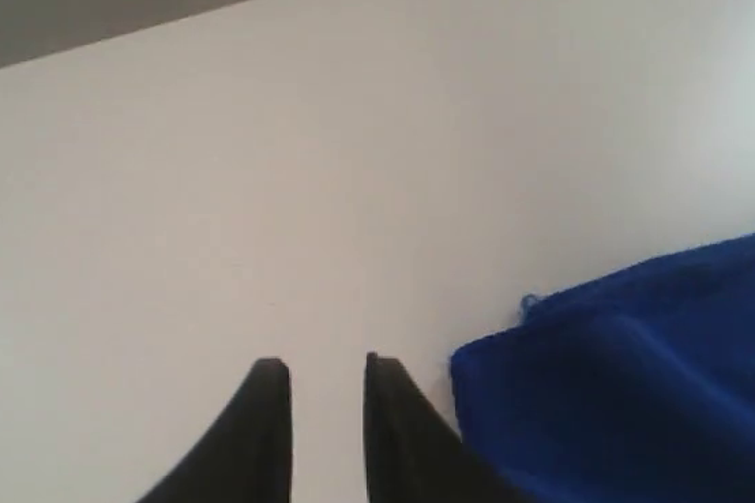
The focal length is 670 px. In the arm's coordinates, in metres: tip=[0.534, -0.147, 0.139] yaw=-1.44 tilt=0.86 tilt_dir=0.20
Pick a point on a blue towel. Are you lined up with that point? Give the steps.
Blue towel: at (611, 406)
Spot straight below the gripper: (350, 499)
Error right in the picture ≈ 0.088 m
Error up in the picture ≈ 0.028 m
Picture right, in the arm's axes = (cos(yaw), sin(yaw)) = (cos(-1.44), sin(-1.44)) = (0.130, -0.991)
Picture up, in the arm's axes = (-sin(yaw), cos(yaw)) = (0.991, 0.130)
Move = error right × picture right + error up × picture up = 0.088 × (0.130, -0.991) + 0.028 × (0.991, 0.130) = (0.039, -0.084) m
Goal = tip + move = (0.534, -0.147) + (0.039, -0.084) = (0.573, -0.231) m
Length of the move = √(0.039² + (-0.084)²) = 0.093 m
Lined up (within 0.02 m)? 0.093 ≥ 0.02, so no
